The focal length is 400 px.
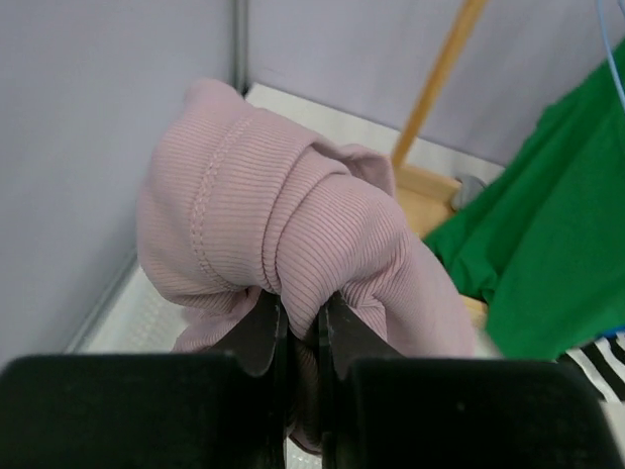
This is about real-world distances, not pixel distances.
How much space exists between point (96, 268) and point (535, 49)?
744mm

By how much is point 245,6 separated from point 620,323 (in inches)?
28.58

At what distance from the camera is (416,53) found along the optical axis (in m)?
0.681

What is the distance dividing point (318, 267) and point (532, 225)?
503 mm

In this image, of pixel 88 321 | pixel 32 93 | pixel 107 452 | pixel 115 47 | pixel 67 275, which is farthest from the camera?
pixel 88 321

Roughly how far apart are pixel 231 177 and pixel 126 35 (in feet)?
1.417

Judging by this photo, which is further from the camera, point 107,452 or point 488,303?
point 488,303

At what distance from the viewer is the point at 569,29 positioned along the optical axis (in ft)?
1.910

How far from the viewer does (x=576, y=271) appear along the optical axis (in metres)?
0.440

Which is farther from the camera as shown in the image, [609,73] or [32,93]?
[609,73]

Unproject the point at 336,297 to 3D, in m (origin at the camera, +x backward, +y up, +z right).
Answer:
(-0.115, -0.018, 0.007)

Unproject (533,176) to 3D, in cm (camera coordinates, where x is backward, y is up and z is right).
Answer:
(-53.5, 8.0, 30.4)

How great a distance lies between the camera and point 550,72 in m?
0.639

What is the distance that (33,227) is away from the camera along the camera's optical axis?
40.2cm

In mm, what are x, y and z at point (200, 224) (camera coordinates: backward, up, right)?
(-109, 3, -31)

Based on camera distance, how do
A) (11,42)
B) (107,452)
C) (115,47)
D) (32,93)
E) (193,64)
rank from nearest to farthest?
(107,452) < (11,42) < (32,93) < (115,47) < (193,64)

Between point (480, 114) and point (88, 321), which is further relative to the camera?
point (480, 114)

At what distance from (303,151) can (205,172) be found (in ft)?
0.094

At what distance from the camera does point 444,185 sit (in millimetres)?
702

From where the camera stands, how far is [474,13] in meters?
0.347

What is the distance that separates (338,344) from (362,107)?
786mm

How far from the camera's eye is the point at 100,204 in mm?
503

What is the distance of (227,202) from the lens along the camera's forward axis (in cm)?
10.7
